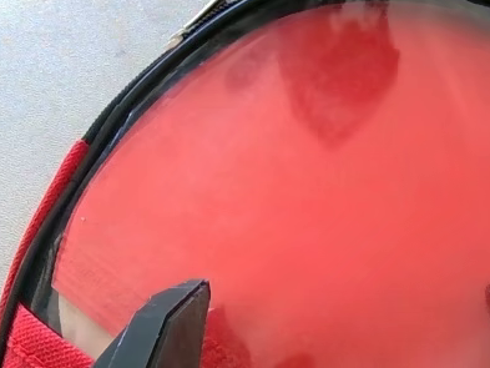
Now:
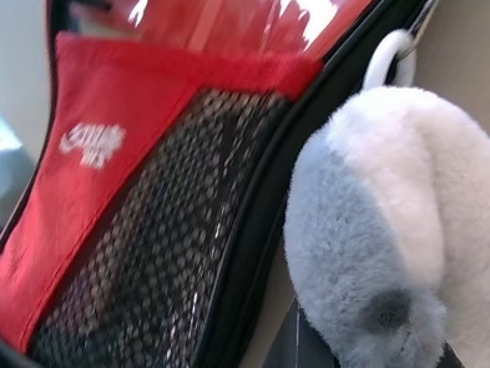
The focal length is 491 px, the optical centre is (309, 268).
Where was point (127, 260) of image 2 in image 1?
out of view
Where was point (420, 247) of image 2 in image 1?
out of view
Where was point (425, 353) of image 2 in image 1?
out of view
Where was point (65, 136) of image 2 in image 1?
out of view
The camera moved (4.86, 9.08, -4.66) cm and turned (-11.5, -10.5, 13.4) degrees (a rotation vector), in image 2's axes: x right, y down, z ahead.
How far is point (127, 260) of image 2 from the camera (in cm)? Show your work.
Match in image 1: out of view, so can't triangulate
Estimated depth ≈ 16.1 cm
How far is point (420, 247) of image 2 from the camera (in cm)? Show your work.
Match in image 1: out of view, so can't triangulate
Estimated depth ≈ 8.5 cm
